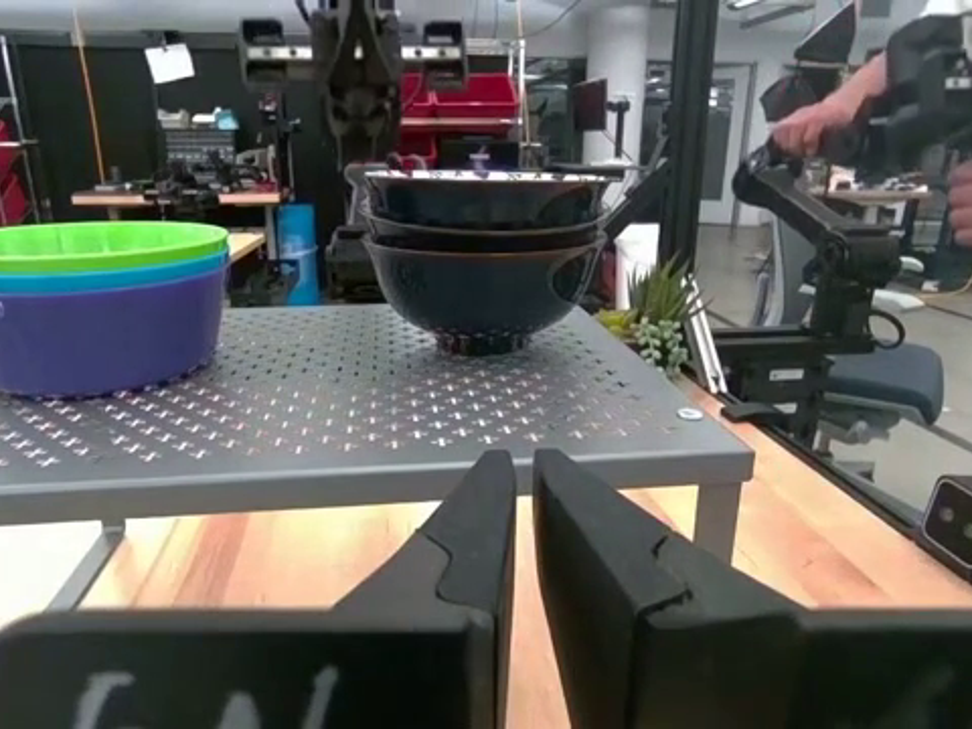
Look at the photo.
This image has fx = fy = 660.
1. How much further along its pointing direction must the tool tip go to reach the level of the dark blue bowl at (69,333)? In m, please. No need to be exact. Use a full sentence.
The along-axis distance from the fingertips to the dark blue bowl at (69,333) works out to 0.14 m.
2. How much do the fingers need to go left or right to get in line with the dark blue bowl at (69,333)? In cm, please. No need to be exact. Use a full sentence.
Lining my fingers up with the dark blue bowl at (69,333) takes a sideways move of 16 cm left.
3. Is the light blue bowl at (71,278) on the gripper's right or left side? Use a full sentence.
With respect to the fingers, the light blue bowl at (71,278) is located on the left.
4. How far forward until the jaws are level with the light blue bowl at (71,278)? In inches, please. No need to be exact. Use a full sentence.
Looking down the gripper's axis, the fingertips are behind the light blue bowl at (71,278) by 5 in.
